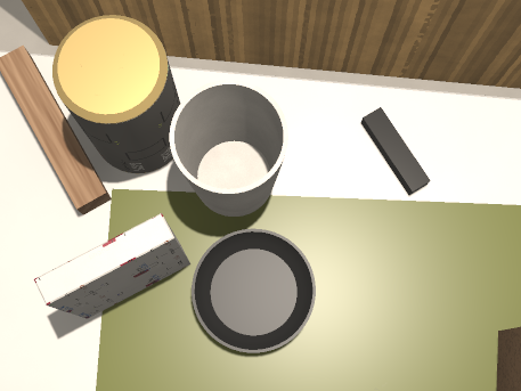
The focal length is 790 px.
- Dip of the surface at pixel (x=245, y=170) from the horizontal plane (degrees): 0 degrees
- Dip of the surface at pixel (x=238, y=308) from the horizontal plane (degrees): 0 degrees
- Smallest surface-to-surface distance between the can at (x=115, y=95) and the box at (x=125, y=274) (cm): 5.5 cm
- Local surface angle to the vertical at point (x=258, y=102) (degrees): 3 degrees
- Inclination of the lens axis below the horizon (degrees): 77 degrees
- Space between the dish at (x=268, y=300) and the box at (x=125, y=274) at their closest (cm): 0.6 cm
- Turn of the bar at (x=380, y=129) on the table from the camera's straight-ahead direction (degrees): 32 degrees
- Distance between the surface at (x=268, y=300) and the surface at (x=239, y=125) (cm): 12.0 cm
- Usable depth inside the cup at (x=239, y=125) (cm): 9.6 cm
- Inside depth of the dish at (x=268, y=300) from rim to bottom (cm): 1.3 cm
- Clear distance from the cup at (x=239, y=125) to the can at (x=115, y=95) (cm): 0.8 cm
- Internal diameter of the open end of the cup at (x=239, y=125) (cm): 6.4 cm
